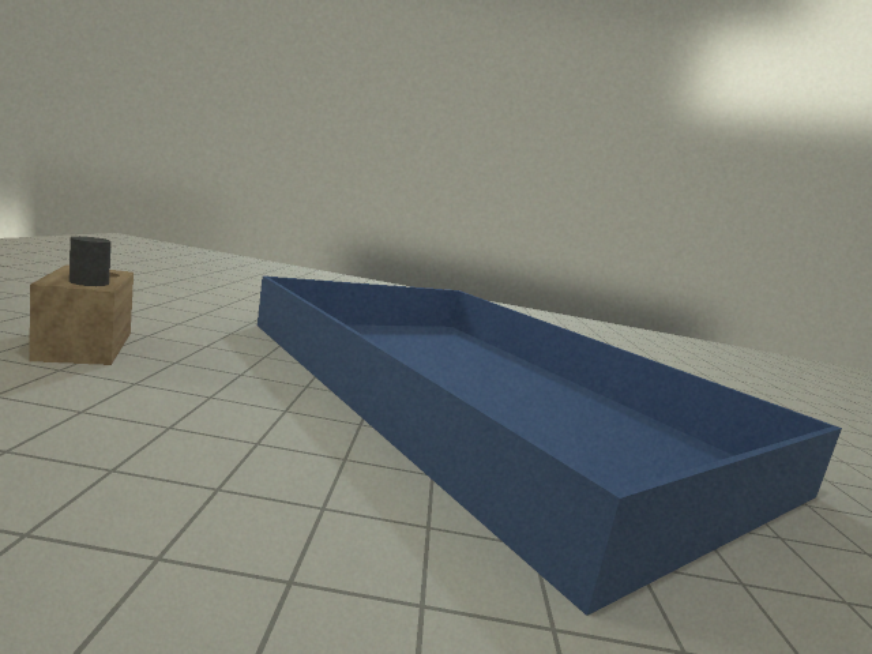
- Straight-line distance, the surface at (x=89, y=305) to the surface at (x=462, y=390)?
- ~228 mm
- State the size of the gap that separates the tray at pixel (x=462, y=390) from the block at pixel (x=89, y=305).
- ~95 mm
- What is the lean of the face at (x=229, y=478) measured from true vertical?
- ~90 degrees
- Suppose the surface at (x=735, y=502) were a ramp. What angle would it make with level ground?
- ~90 degrees
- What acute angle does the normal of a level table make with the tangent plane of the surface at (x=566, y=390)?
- ~90 degrees
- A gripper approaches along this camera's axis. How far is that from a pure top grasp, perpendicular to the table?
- ~78 degrees
